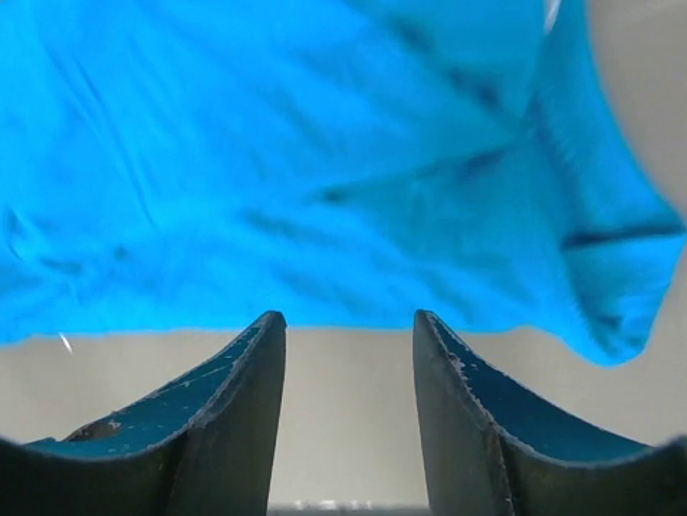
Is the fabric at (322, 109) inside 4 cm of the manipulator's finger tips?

no

